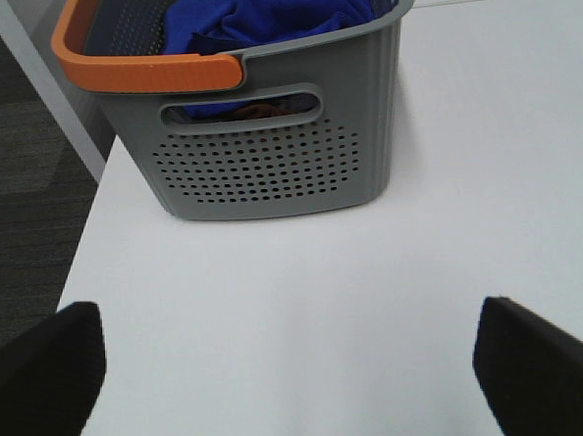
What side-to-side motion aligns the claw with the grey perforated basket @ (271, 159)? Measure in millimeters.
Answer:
My estimate is 11mm to the left.
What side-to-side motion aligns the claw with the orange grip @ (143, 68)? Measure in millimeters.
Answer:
My estimate is 92mm to the left.
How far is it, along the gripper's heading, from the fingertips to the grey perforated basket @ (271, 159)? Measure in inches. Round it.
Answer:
11in along the approach axis.
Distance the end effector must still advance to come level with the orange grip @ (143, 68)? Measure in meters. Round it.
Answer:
Close to 0.23m.
